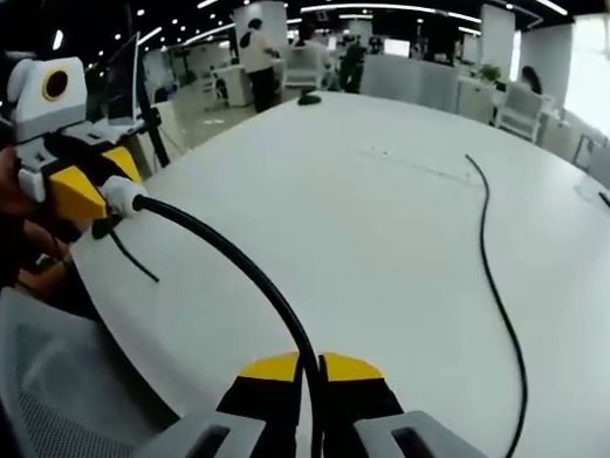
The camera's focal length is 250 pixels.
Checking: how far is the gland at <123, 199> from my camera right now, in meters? 0.098 m
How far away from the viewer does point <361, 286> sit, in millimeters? 282 mm
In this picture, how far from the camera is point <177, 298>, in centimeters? 28.2 cm
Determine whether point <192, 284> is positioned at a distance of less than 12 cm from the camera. No
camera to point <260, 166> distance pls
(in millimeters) 520 mm
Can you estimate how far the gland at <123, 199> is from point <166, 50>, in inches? 255.2 in
